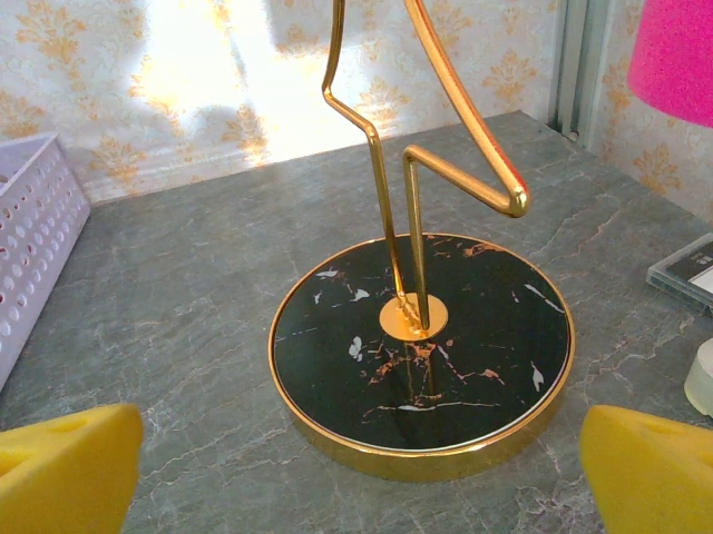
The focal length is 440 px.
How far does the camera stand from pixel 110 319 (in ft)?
0.980

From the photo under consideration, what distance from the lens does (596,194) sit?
32.9 centimetres

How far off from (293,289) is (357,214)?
0.120m

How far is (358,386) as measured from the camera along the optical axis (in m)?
0.199

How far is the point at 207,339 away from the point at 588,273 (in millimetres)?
236

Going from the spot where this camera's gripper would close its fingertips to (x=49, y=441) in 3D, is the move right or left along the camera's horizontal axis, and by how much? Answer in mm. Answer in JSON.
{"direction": "left", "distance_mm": 53}

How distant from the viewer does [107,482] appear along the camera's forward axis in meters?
0.082

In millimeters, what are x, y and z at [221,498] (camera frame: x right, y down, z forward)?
(-60, 102, 187)

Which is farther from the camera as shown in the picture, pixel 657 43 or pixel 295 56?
pixel 295 56

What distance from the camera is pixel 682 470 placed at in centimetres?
6.5

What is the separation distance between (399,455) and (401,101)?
0.389 meters

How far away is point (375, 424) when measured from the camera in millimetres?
182

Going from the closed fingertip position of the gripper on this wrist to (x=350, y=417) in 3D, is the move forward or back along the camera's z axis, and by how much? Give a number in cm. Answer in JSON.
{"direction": "forward", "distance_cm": 9.3}

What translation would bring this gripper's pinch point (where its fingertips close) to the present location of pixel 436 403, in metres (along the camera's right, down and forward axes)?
(0.032, 0.024, 0.092)

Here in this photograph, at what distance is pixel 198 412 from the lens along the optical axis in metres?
0.225

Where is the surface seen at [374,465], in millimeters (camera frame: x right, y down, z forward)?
(6, 83, 178)

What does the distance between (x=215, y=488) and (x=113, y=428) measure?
0.128 m

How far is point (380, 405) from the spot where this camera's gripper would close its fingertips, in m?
0.099

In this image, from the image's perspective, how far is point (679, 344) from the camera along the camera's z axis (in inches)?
8.35

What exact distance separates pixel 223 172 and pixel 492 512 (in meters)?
0.421

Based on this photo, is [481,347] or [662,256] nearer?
[481,347]

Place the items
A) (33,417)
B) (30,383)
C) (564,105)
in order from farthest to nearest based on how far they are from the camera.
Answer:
(564,105) → (30,383) → (33,417)

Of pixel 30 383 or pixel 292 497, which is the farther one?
pixel 30 383

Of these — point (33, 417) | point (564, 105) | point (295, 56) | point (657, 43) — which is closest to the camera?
point (657, 43)

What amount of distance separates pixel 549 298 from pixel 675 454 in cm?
16.1

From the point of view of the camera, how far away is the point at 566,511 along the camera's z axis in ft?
0.533

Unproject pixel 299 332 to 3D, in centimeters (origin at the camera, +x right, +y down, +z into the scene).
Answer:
(-3.3, 3.7, 23.3)
